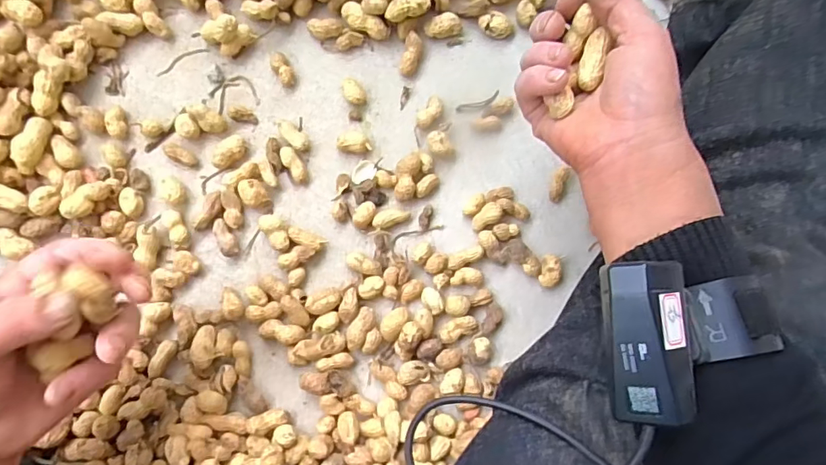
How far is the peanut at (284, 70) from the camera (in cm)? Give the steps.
Edges: (272, 53), (294, 86)
Real size ≈ 3.0 cm
Size in pixels = √((294 − 272)² + (86 − 53)²) = 40 px
Focal length ≈ 510 px
Distance from the camera = focal length × real size ÷ size in pixels = 510 × 3.0 ÷ 40 = 38.2 cm
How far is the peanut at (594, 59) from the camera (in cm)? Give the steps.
Edges: (602, 26), (584, 92)
Real size ≈ 3.9 cm
Size in pixels = √((602 − 584)² + (92 − 26)²) = 68 px
Distance from the camera = focal length × real size ÷ size in pixels = 510 × 3.9 ÷ 68 = 29.2 cm
